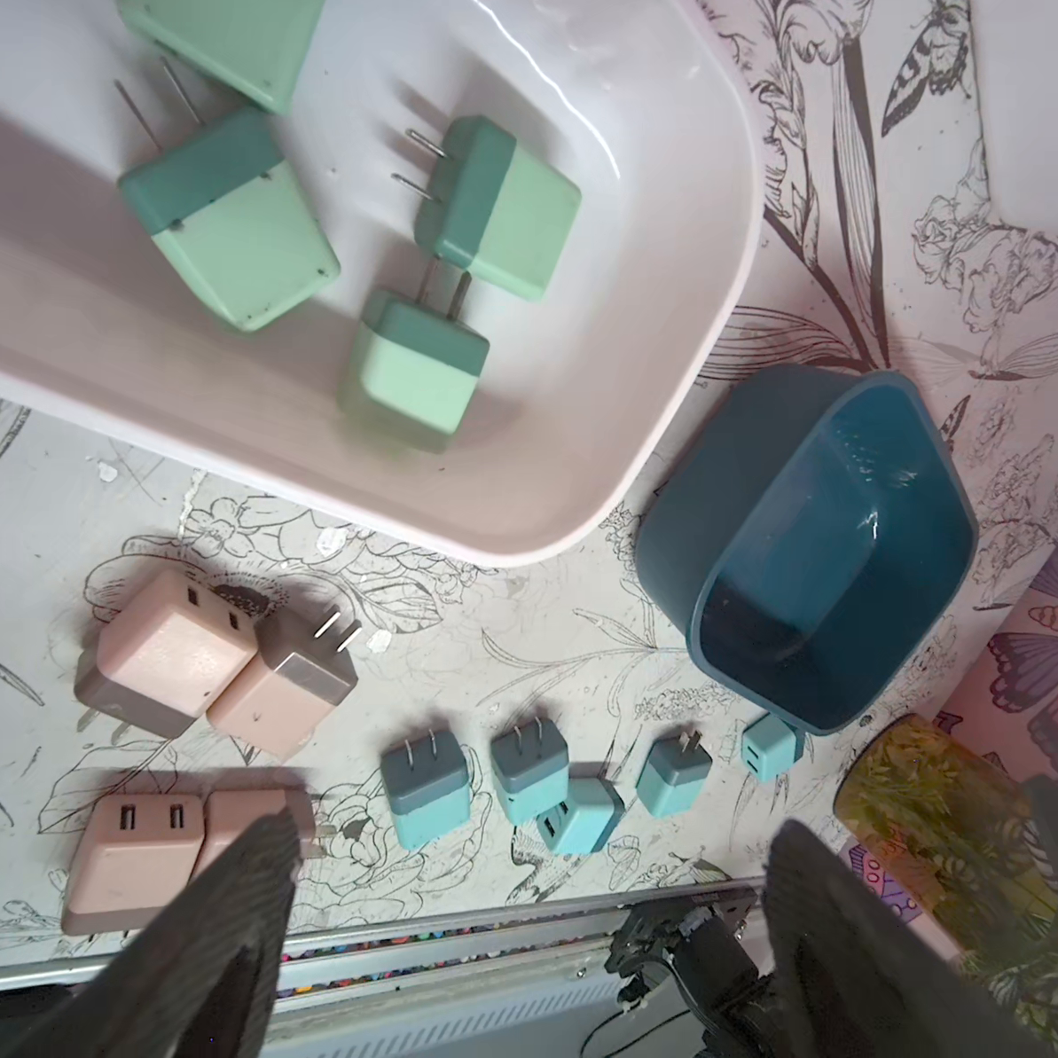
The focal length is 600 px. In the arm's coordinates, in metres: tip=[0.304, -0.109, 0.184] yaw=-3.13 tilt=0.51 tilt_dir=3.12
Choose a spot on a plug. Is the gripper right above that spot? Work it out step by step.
Plug: pixel (293, 683)
Going straight down, the gripper lands at: (312, 460)
Error right in the image ≈ -0.025 m
Error up in the image ≈ -0.075 m
Image right, in the arm's axes = (cos(yaw), sin(yaw)) = (cos(-3.13), sin(-3.13)) = (-1.000, -0.012)
Image up, in the arm's axes = (-sin(yaw), cos(yaw)) = (0.012, -1.000)
Move = error right × image right + error up × image up = -0.025 × (-1.000, -0.012) + (-0.075) × (0.012, -1.000) = (0.024, 0.075) m
Goal = tip + move = (0.304, -0.109) + (0.024, 0.075) = (0.328, -0.034) m
Length of the move = √(0.024² + 0.075²) = 0.079 m
Lined up (within 0.02 m)? 0.079 ≥ 0.02, so no
